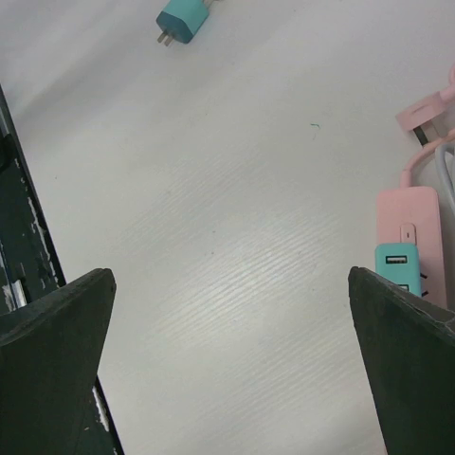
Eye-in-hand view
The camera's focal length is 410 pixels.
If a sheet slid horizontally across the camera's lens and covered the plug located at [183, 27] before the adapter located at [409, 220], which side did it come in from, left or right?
left
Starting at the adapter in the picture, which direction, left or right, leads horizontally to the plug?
left
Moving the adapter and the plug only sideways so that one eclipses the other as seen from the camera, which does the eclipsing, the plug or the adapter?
the adapter
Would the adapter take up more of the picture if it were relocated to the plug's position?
no
